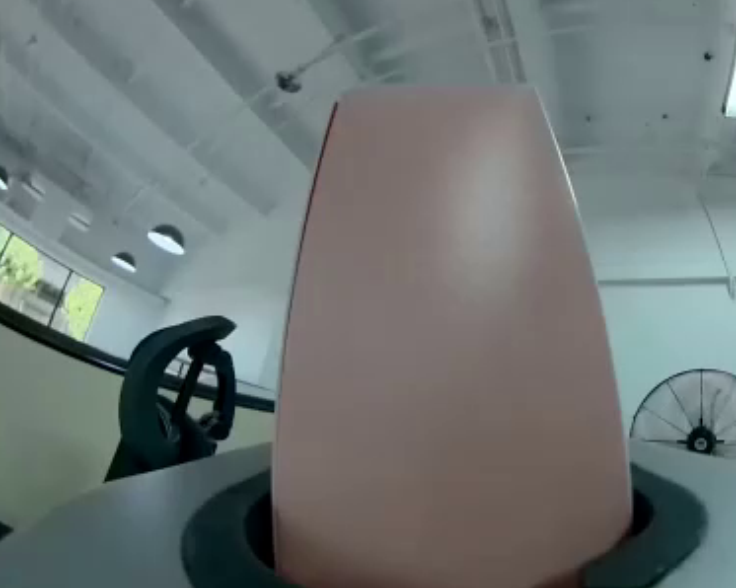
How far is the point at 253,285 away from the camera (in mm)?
4332

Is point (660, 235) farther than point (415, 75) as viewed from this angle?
No

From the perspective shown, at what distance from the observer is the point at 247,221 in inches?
203.13

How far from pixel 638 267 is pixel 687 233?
516 mm

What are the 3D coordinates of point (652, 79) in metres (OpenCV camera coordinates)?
(1.950, -1.611, 1.218)

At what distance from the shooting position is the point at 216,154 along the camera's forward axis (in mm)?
3897

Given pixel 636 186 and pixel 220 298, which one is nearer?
pixel 636 186

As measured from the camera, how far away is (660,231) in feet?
4.86

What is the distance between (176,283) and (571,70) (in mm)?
7293

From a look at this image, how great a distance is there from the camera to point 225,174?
162.47 inches

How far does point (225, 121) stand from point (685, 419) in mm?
4282

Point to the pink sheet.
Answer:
(448, 334)

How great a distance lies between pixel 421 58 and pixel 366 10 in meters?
0.58

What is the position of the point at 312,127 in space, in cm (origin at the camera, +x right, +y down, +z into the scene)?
(-69.5, -186.5, 319.2)

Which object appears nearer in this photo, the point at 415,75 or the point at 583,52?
the point at 583,52

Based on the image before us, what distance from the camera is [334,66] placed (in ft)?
7.28

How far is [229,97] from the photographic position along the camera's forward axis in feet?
9.79

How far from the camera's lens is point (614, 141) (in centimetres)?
182.0
